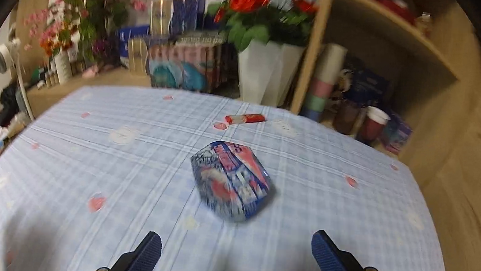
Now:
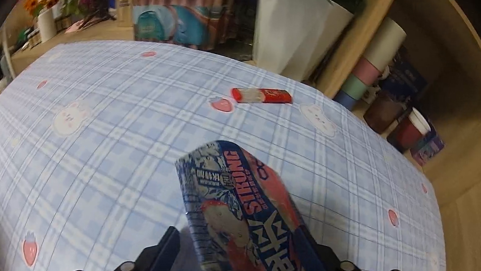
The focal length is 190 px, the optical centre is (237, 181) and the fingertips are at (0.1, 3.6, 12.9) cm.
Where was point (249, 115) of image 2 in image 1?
[237, 130]
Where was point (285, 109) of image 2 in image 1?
[261, 125]
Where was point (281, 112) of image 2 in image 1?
[258, 127]
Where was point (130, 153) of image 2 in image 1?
[170, 150]
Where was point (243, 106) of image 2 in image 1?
[233, 126]
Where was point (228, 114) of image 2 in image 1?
[224, 130]
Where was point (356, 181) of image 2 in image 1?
[314, 160]
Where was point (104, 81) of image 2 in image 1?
[142, 115]
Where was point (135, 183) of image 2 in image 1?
[174, 164]
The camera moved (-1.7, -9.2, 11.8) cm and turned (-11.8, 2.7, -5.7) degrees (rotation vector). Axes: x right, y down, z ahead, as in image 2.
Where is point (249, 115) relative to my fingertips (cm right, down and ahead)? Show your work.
Match in image 1: (237, 130)
Lens distortion: small
Without the rotation = (237, 130) rotated by (11.8, -2.7, 5.7) degrees = (235, 85)
Disparity in y = 85 - 115 = -30 px
Pixels from centre = 85 - 181 = -96 px
Depth = (focal length * move down - pixels from centre * move ahead) / disparity = (190 * (-9.2) - (-96) * 11.8) / (-30) = (-1748 - (-1132.8)) / (-30) = -615.2 / (-30) = 20.5 cm
Right of the camera ~ 1.4 cm
Down from the camera ~ -7.4 cm
Offset = (right, down, depth) - fingertips = (1.4, -7.4, 20.5) - (0.1, 3.6, 12.9) = (1.3, -11.0, 7.6) cm
Would closing now pinch that exact spot? no
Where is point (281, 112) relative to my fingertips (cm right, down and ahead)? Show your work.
Match in image 1: (258, 127)
Lens distortion: too large to triangulate
Depth ~ 22.7 cm
Right of the camera ~ 5.7 cm
Down from the camera ~ -8.8 cm
Offset = (right, down, depth) - fingertips = (5.7, -8.8, 22.7) - (0.1, 3.6, 12.9) = (5.6, -12.4, 9.8) cm
Would closing now pinch that exact spot? no
